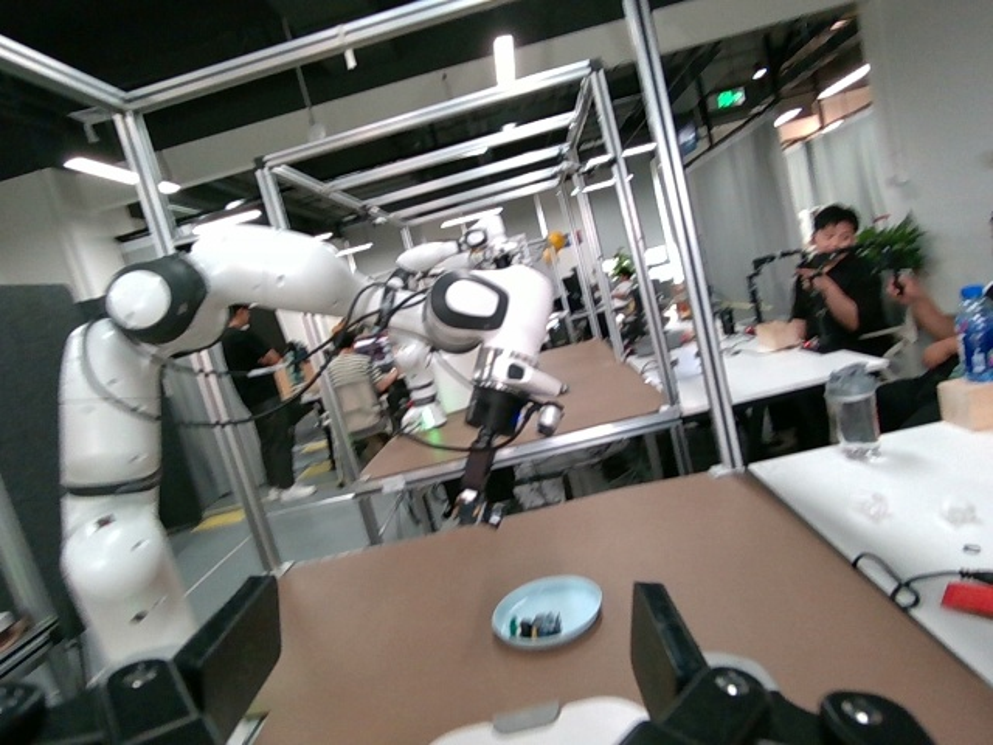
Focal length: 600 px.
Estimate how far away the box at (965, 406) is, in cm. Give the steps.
Actual span: about 10.3 cm
Edge pixels: (965, 381), (965, 427)
Apparent span = 427 - 381 = 46 px
Depth = focal length * actual span / apparent span = 600 * 10.3 / 46 = 134.3 cm
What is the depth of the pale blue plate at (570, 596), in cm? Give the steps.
Actual span: about 18.1 cm
Edge pixels: (494, 612), (598, 612)
Apparent span = 598 - 494 = 104 px
Depth = focal length * actual span / apparent span = 600 * 18.1 / 104 = 104.4 cm
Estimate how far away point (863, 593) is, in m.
0.85
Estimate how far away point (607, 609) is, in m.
0.98
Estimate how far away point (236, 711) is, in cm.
12.6
